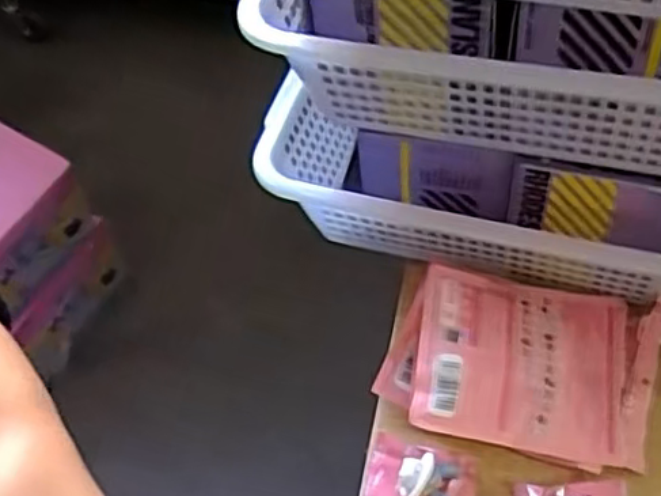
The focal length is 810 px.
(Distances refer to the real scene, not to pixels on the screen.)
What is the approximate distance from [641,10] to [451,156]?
17.9cm

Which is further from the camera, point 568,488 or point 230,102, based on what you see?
point 230,102

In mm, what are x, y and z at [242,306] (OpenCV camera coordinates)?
(-165, 115, 1554)

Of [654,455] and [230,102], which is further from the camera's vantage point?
[230,102]

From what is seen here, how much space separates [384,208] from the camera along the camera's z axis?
1.897 feet

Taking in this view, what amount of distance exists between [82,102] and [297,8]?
4.831 ft

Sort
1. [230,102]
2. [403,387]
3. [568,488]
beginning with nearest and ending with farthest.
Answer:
[568,488] < [403,387] < [230,102]

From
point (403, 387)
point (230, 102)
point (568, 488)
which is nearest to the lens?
point (568, 488)

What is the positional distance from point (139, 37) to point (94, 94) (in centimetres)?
16.5

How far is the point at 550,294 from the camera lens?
0.603m

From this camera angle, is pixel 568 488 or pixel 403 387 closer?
pixel 568 488

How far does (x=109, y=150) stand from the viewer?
1.844 m

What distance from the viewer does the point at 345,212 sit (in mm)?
603

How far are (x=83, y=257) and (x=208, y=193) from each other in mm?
355

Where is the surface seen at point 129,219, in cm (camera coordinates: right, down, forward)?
(-41.3, -5.4, 172.3)

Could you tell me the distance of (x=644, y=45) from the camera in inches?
17.71

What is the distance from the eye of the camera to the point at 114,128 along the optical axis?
1870 mm

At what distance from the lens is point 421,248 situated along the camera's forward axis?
63.2 cm

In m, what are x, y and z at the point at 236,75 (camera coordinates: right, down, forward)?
(-0.200, -0.372, 1.828)

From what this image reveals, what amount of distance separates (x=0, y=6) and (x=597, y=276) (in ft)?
5.877

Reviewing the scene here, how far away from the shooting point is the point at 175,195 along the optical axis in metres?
1.762

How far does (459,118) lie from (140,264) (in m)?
1.212

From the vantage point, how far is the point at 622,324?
59.0cm
